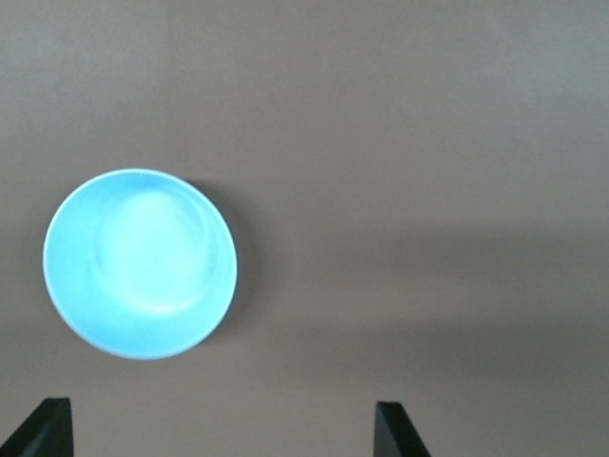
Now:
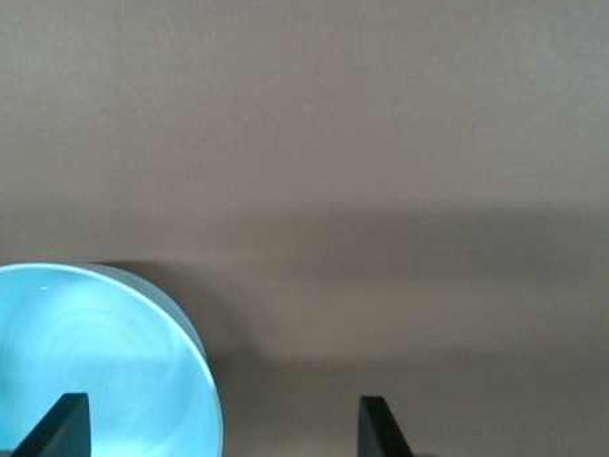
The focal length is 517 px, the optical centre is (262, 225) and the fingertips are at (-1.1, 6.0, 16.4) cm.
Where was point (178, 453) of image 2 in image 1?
[207, 298]
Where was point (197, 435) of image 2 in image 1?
[219, 288]
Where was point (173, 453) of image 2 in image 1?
[202, 301]
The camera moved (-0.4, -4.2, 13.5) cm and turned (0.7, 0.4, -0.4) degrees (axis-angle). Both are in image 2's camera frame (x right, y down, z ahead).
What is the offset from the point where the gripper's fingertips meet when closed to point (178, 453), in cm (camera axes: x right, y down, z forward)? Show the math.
Match in image 1: (207, 298)
Lens distortion: small
With the camera's turn undone = (207, 298) rotated by (-0.7, -0.4, 0.4) degrees = (203, 304)
Parallax in y = 304 − 453 = -149 px
Pixels from centre = 304 − 225 = 79 px
Depth = (focal length × move down − pixels from centre × move ahead) / parallax = (517 × (-4.2) − 79 × 13.5) / (-149) = (-2171.4 − 1066.5) / (-149) = -3237.9 / (-149) = 21.7 cm
Right of the camera = (x − centre x) × depth / focal length = (178 − 262) × 21.7 / 517 = -3.5 cm
Down from the camera = (y − centre y) × depth / focal length = (453 − 225) × 21.7 / 517 = 9.6 cm
From the fingertips = (right, down, depth) − fingertips = (-3.5, 9.6, 21.7) − (-1.1, 6.0, 16.4) = (-2.4, 3.6, 5.3) cm
Between the fingers? no
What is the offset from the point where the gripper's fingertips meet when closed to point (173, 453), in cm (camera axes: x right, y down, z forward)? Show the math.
Match in image 1: (202, 301)
Lens distortion: small
With the camera's turn undone = (202, 301) rotated by (-0.7, -0.4, 0.4) degrees = (198, 307)
Parallax in y = 307 − 453 = -146 px
Pixels from centre = 307 − 225 = 82 px
Depth = (focal length × move down − pixels from centre × move ahead) / parallax = (517 × (-4.2) − 82 × 13.5) / (-146) = (-2171.4 − 1107) / (-146) = -3278.4 / (-146) = 22.5 cm
Right of the camera = (x − centre x) × depth / focal length = (173 − 262) × 22.5 / 517 = -3.9 cm
Down from the camera = (y − centre y) × depth / focal length = (453 − 225) × 22.5 / 517 = 9.9 cm
From the fingertips = (right, down, depth) − fingertips = (-3.9, 9.9, 22.5) − (-1.1, 6.0, 16.4) = (-2.8, 3.9, 6.1) cm
Between the fingers? no
